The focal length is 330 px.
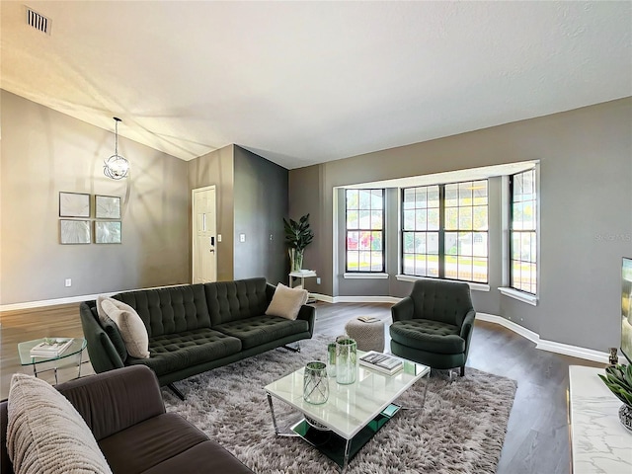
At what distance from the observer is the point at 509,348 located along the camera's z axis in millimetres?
3932

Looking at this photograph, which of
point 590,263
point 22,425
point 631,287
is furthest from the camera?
point 590,263

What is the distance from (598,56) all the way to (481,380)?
3.01 m

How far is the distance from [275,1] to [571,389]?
3387mm

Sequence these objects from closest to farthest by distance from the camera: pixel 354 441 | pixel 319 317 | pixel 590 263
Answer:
pixel 354 441
pixel 590 263
pixel 319 317

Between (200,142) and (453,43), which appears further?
(200,142)

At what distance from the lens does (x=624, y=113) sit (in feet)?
11.1

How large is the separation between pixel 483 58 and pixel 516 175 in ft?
7.81

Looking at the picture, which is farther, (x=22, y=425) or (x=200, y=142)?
(x=200, y=142)

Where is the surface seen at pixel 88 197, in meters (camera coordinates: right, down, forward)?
(-4.28, -0.75, 6.25)

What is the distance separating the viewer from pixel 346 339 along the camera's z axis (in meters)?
2.36

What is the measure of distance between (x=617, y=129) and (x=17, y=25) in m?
6.42

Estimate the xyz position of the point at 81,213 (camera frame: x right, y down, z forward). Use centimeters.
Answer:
(-435, -43, 616)

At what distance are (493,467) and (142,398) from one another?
200 centimetres

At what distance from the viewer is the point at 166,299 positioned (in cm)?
329

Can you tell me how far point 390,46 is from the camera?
2975 millimetres

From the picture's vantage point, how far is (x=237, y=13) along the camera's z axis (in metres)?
2.81

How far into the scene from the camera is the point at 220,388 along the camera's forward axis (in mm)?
2846

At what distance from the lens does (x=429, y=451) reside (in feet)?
6.70

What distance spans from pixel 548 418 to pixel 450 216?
3726 millimetres

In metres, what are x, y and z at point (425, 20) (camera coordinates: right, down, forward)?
(0.86, -1.71, 2.62)

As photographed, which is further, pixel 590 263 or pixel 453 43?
pixel 590 263

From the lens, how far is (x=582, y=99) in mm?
3492
